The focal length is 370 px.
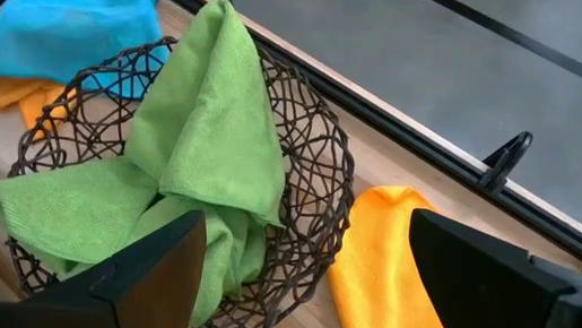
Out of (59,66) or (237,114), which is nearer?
(237,114)

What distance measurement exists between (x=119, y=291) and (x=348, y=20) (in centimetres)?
182.5

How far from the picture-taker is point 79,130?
0.402 m

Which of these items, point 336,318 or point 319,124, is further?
point 319,124

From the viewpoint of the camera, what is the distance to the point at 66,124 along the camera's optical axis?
376 mm

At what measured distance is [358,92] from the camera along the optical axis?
48.6 cm

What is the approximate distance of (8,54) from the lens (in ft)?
1.418

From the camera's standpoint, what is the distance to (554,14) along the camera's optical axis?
1.806m

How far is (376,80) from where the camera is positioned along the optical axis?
158.9cm

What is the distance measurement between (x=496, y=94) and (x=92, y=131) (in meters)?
1.644

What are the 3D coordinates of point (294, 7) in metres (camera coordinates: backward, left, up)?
(-1.742, -0.015, 0.743)

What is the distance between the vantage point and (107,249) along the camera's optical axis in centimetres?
29.4

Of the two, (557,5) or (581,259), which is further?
(557,5)

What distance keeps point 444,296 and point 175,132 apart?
305mm

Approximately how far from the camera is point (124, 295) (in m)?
0.060

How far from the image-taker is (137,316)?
64 millimetres

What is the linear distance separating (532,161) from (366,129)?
1309 millimetres

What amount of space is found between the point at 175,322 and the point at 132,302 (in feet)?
0.075

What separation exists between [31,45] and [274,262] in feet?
1.291

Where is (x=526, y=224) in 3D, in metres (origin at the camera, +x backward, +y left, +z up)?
(-0.428, -0.269, -0.069)

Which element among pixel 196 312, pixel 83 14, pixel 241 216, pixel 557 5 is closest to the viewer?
pixel 196 312

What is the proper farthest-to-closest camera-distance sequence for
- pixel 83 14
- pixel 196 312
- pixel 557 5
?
pixel 557 5 > pixel 83 14 > pixel 196 312

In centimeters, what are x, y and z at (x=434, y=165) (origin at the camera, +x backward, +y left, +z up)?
(-45.5, -17.5, -0.2)
